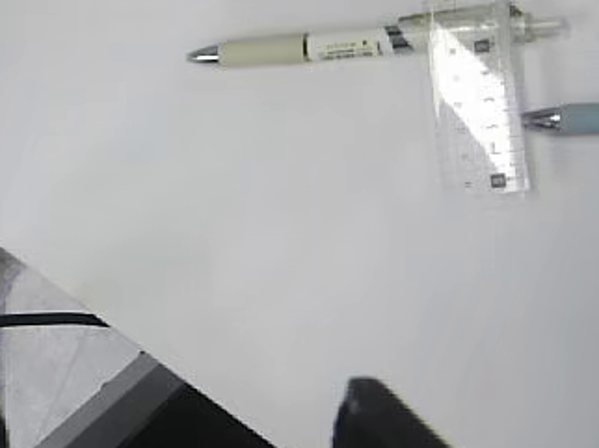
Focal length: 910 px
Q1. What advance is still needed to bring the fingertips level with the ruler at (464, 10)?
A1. 24.2 cm

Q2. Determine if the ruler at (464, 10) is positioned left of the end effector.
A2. no

